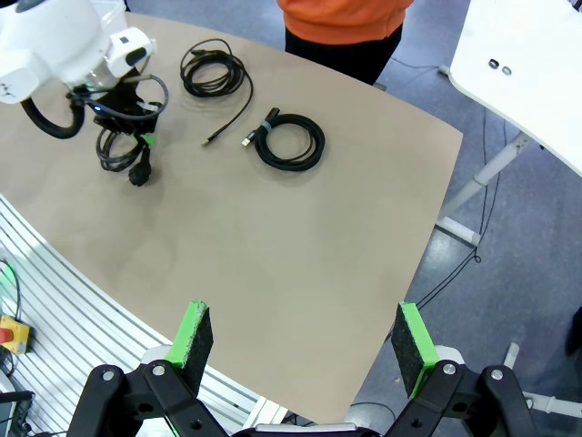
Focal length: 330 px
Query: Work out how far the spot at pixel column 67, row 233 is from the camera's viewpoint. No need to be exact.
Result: ~53 cm.
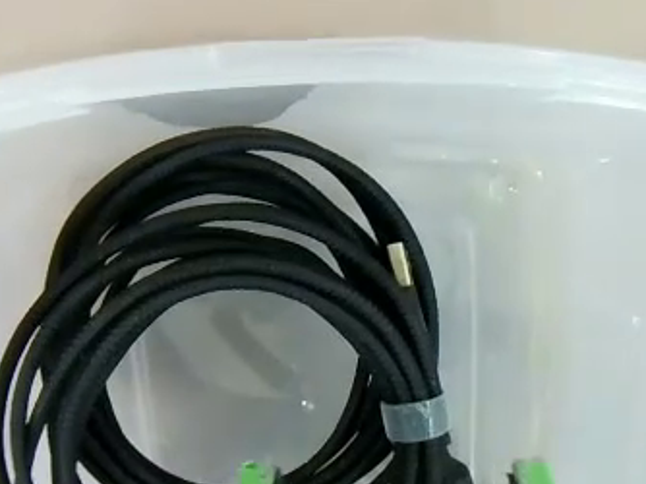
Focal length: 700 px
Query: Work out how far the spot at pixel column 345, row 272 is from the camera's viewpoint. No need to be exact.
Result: ~19 cm.
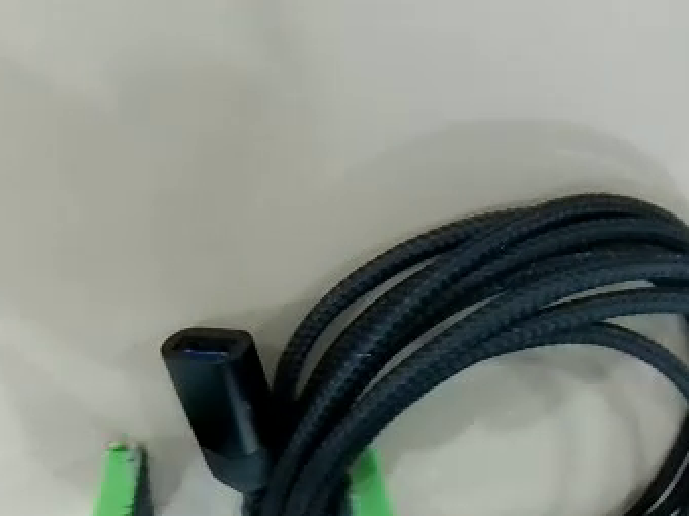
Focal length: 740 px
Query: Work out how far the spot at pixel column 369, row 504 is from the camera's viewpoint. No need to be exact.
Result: ~13 cm.
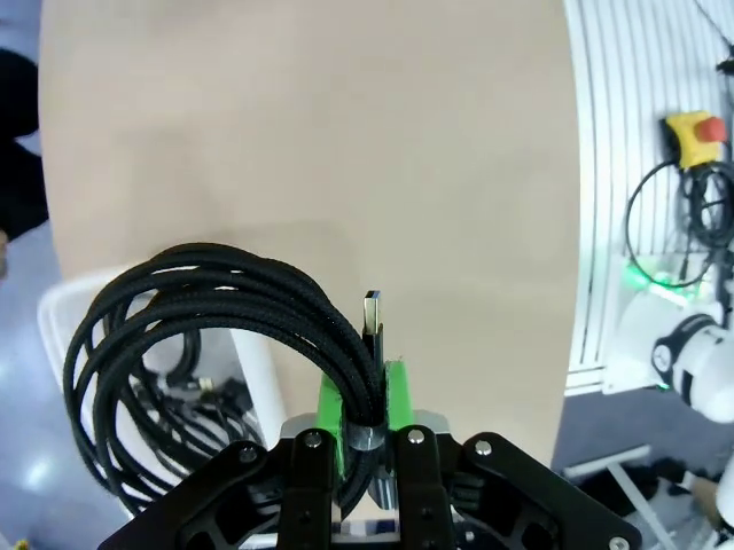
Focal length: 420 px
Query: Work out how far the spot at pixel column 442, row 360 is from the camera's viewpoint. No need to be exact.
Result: ~44 cm.
